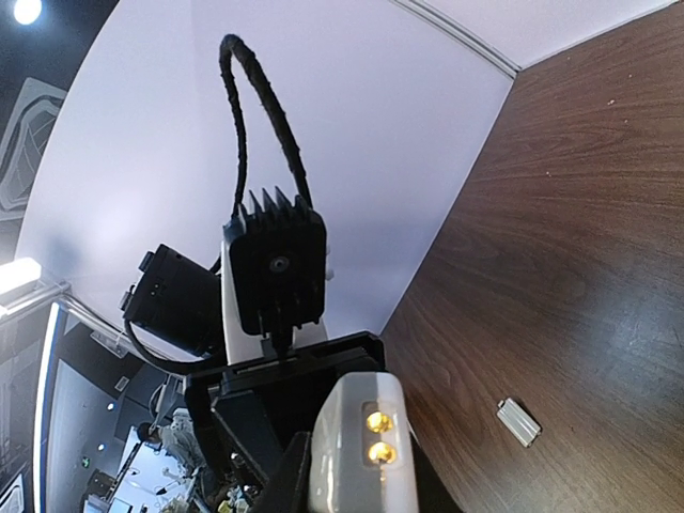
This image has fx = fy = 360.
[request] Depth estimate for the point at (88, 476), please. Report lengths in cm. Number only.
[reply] 333.9
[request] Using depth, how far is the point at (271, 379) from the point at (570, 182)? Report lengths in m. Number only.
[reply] 0.433
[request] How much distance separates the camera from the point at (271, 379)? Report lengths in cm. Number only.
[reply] 14.4
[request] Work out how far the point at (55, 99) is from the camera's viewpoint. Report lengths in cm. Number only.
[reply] 171.0
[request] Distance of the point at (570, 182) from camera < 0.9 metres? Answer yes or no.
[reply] Yes.
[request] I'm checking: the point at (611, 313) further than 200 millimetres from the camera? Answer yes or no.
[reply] Yes.
